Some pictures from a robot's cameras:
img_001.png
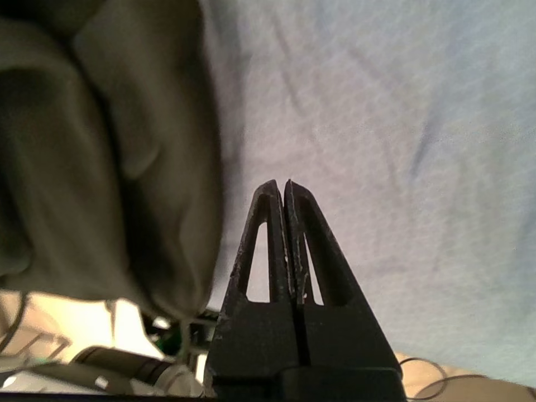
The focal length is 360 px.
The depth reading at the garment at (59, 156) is 232mm.
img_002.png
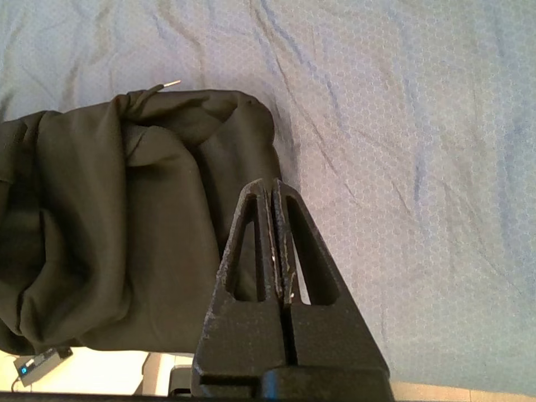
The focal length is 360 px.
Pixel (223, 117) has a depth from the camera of 361mm.
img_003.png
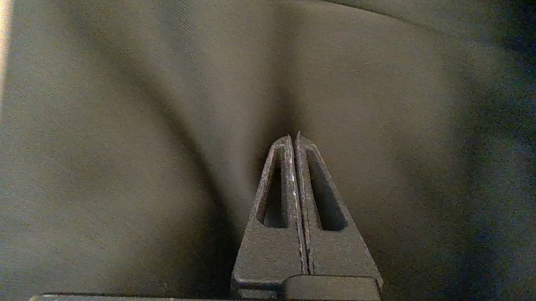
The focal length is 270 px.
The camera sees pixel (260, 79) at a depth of 153mm.
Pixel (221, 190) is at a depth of 145mm.
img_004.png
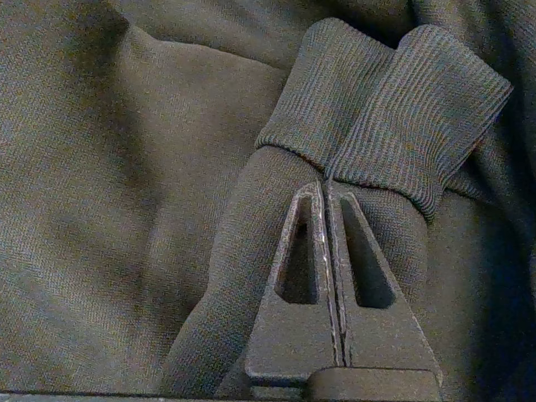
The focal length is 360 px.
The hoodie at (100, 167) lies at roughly 152mm from the camera.
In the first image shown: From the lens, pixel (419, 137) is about 209mm away.
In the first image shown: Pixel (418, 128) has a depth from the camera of 207mm.
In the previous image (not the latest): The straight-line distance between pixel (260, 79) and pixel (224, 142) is 41mm.
